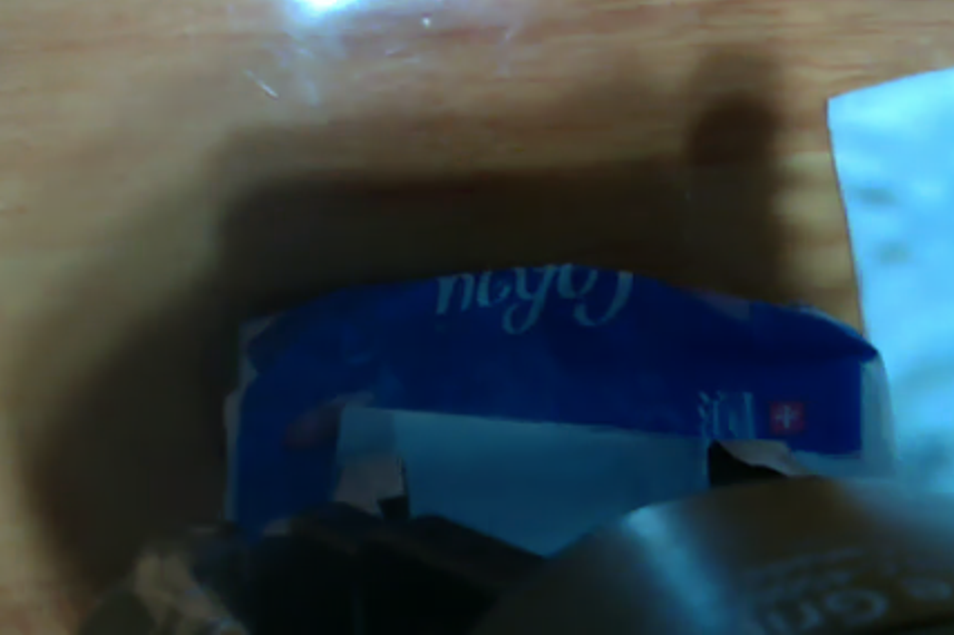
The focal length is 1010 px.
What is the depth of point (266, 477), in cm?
19.7
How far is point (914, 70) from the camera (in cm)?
24.4
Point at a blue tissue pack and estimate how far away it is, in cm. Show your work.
Position in the image: (558, 344)
Endpoints: (235, 419), (865, 342)
Span in the image = √((865 − 235)² + (419 − 342)²) = 635 px
Physical span ≈ 13.3 cm
Distance = focal length × physical span / span in the image = 1010 × 13.3 / 635 = 21.2 cm
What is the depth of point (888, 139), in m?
0.25
